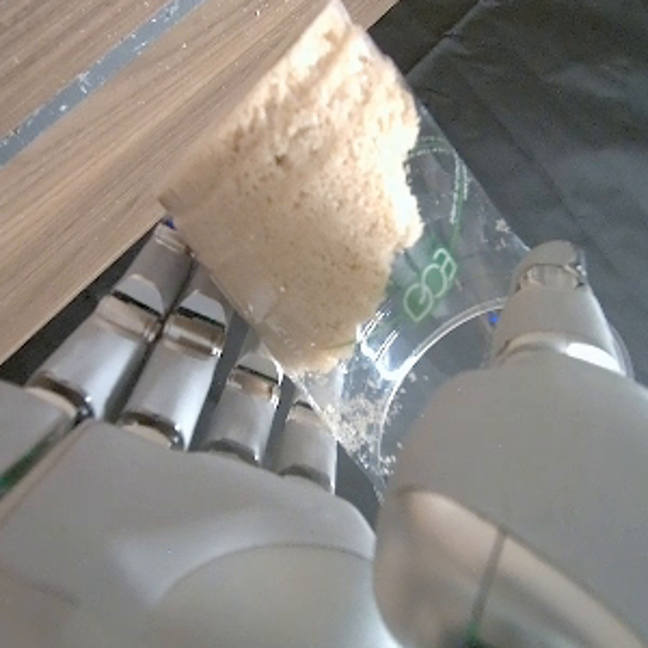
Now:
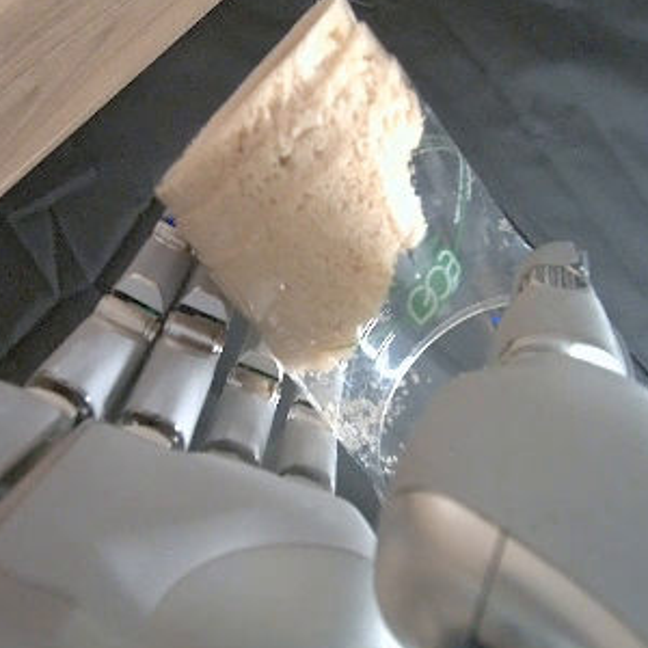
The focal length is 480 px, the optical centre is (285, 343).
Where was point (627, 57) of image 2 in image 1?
out of view
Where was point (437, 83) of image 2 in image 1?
[483, 167]
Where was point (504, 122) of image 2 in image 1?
[549, 204]
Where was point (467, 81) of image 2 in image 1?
[514, 167]
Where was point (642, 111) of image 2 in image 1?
out of view
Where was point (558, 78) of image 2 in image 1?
[602, 163]
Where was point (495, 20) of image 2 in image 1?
[540, 110]
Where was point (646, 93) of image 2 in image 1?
out of view
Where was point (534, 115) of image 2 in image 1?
[579, 197]
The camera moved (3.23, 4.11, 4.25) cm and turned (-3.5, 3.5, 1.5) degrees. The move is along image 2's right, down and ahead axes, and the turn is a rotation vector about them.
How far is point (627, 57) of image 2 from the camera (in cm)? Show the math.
Same point in image 1: out of view, so can't triangulate
Depth ≈ 67.0 cm
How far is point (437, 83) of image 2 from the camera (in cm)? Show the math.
Same point in image 1: (483, 167)
Lens distortion: small, but non-square pixels can throw off triangulation
Depth ≈ 58.9 cm
